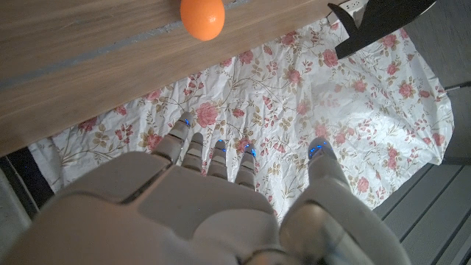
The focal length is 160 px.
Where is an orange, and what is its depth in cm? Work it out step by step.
Location: (202, 12)
Opposite edges: (182, 20), (224, 20)
Size in the image = 224 - 182 = 42 px
Actual size ≈ 6.8 cm
Depth = focal length * actual size / size in the image = 160 * 6.8 / 42 = 25.9 cm
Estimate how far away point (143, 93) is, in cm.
51.2
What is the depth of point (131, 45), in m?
0.317
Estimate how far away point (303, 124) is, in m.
0.660
